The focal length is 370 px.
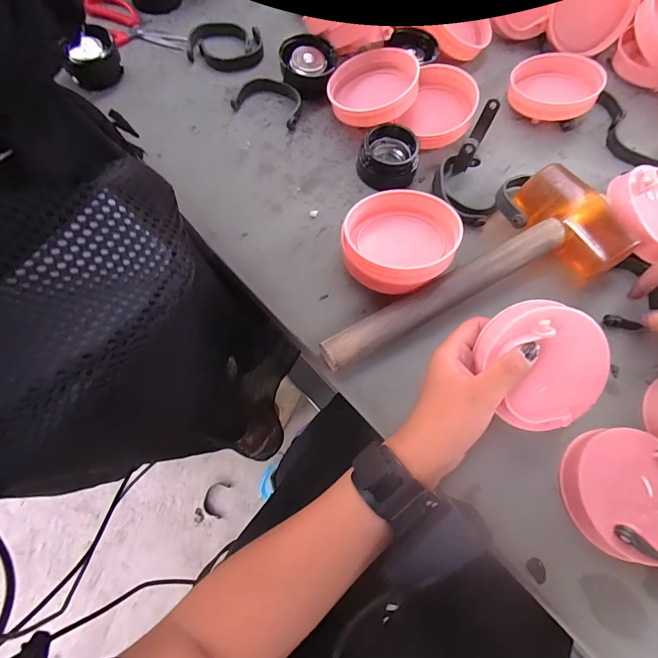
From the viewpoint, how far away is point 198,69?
42.6 centimetres

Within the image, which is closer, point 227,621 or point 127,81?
point 227,621

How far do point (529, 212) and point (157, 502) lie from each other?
3.234ft

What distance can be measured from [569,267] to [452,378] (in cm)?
18.7

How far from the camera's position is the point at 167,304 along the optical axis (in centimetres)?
14.7

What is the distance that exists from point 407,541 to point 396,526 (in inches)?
0.45

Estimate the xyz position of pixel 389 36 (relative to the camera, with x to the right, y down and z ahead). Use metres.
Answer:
(0.066, -0.316, 0.404)

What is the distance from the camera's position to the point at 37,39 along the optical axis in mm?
166

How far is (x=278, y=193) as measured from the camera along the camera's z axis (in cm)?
37.9

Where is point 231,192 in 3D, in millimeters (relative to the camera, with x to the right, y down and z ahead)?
(-97, -135, 371)

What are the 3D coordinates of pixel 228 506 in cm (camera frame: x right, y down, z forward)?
(-24.5, 43.4, 91.4)

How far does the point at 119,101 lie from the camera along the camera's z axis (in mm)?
388

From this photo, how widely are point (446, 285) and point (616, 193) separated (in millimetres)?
197

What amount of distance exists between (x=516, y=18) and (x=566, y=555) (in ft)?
1.882

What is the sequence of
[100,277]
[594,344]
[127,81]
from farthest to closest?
[127,81], [594,344], [100,277]

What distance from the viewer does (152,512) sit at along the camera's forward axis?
2.990ft

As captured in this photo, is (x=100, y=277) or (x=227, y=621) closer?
(x=100, y=277)

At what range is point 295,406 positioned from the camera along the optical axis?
0.961 meters

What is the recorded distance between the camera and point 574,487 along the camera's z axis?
11.27 inches

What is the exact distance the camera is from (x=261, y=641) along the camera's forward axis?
25.1cm

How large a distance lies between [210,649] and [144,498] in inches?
31.42

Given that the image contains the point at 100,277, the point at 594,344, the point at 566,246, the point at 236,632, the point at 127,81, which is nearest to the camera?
the point at 100,277
